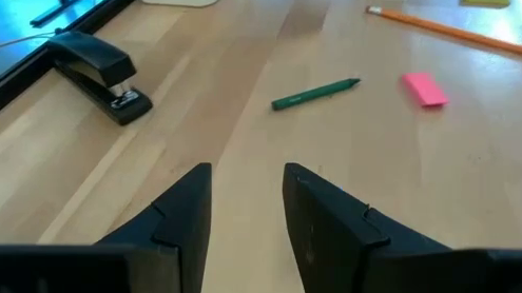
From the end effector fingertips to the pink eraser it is 25.9 cm.
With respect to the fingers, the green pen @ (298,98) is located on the right.
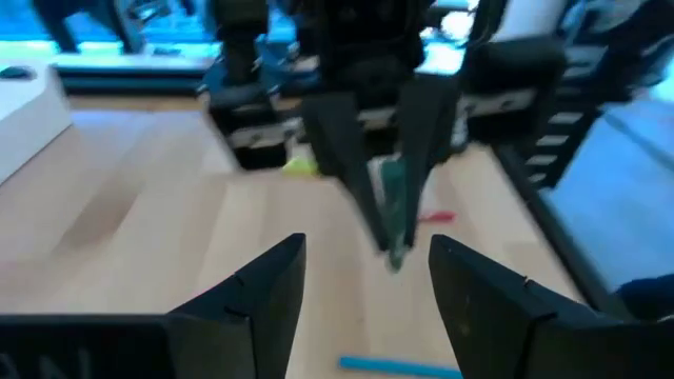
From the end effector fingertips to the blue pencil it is 16.5 cm.
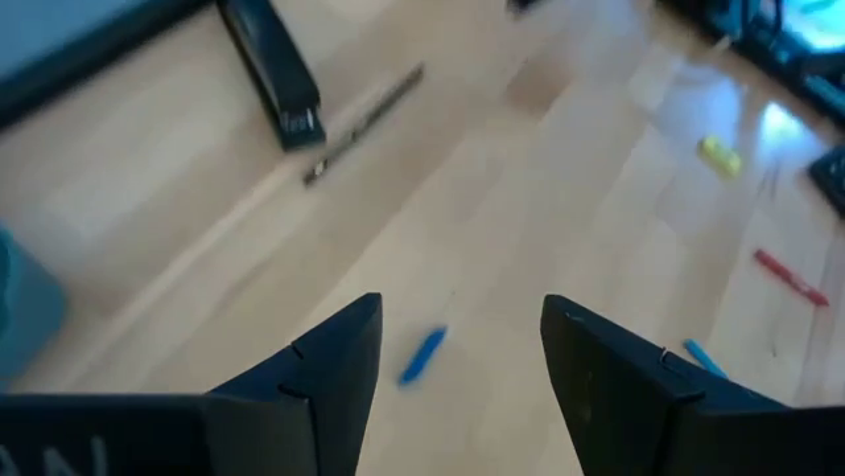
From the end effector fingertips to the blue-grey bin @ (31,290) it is 24.1 cm.
